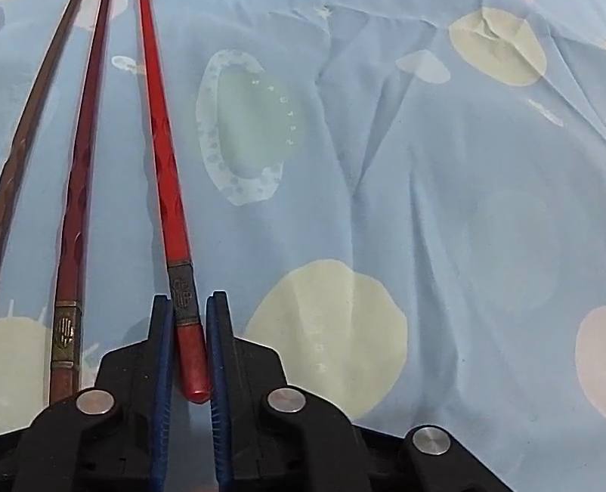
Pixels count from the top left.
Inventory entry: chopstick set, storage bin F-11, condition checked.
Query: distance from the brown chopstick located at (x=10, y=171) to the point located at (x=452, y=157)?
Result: 15.9 cm
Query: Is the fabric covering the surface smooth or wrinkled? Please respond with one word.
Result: Wrinkled
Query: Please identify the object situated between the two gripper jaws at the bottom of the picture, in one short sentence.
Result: It is a bright red chopstick with a dark decorative band.
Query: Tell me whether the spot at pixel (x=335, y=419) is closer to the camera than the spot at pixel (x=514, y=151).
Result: Yes
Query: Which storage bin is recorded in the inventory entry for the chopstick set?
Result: Storage bin F-11
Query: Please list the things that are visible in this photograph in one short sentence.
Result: Three chopsticks, a light blue patterned cloth and a black gripper with blue-lined jaws are visible.
